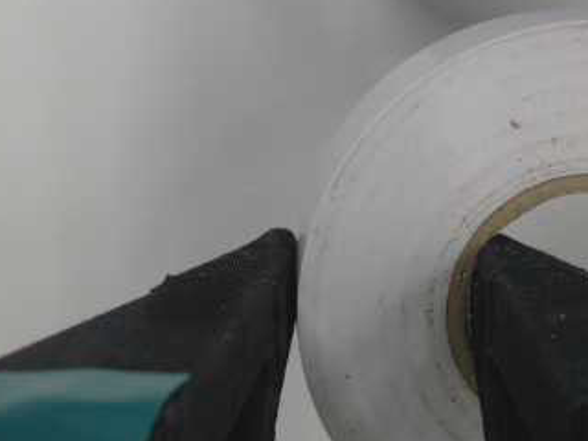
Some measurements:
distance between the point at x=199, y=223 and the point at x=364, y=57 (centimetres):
4.1
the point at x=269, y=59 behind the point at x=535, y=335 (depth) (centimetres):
9.9
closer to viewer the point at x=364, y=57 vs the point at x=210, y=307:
point at x=210, y=307
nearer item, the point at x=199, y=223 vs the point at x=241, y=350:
point at x=241, y=350
